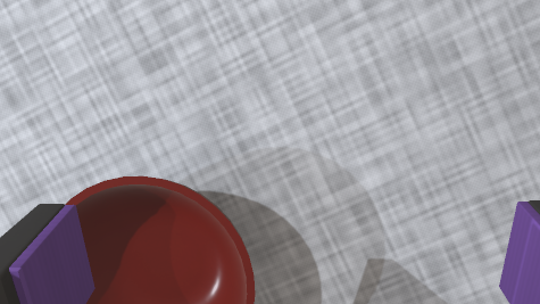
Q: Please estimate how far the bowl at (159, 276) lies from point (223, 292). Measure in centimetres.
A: ~2.9 cm
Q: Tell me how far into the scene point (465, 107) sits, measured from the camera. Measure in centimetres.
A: Looks like 17.8 cm.
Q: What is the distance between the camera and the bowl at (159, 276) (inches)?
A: It's 7.8 in away.
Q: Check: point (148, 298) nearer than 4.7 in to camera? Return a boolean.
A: false
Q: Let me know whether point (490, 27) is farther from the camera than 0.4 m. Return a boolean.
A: false
